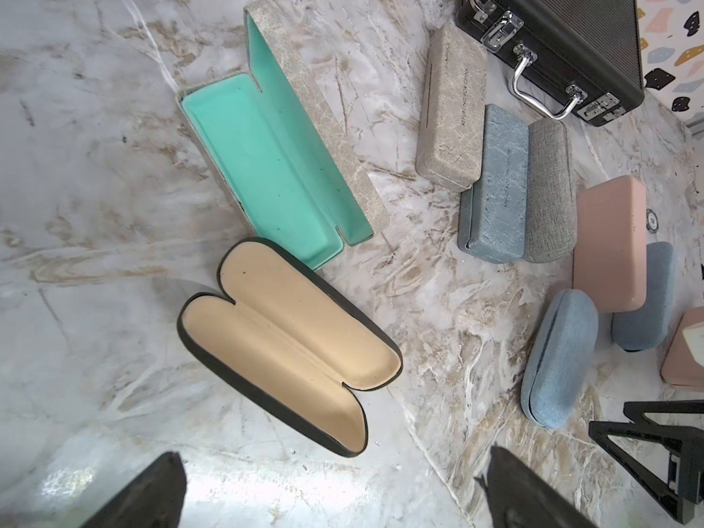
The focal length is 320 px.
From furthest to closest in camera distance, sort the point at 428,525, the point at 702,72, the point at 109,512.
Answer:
the point at 702,72, the point at 428,525, the point at 109,512

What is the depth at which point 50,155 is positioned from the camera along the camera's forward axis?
207 millimetres

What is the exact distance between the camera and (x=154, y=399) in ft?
0.688

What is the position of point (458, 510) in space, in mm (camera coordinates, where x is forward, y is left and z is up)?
(307, -102, -224)

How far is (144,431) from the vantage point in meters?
0.203

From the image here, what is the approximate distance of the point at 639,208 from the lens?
0.423m

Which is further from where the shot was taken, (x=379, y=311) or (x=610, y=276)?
(x=610, y=276)

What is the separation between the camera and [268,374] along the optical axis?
236 mm

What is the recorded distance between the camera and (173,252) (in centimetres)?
23.2

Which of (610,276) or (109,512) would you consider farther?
(610,276)

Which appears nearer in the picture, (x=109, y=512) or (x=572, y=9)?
(x=109, y=512)

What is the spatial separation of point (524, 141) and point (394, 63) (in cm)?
17.2

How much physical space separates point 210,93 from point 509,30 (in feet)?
1.203

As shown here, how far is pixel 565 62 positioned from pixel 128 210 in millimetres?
527

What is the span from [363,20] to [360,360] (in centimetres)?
32.9

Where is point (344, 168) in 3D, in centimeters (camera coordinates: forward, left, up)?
(21.5, 0.6, 5.8)

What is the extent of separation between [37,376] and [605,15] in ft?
2.353

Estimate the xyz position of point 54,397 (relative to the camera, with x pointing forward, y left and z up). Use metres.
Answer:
(0.186, 0.185, -0.077)

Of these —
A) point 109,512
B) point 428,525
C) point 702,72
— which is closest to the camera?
point 109,512

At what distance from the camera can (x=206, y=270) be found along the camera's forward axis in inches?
9.45

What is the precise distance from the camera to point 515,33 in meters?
0.419

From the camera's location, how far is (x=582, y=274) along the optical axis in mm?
442

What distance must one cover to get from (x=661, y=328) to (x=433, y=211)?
13.18 inches
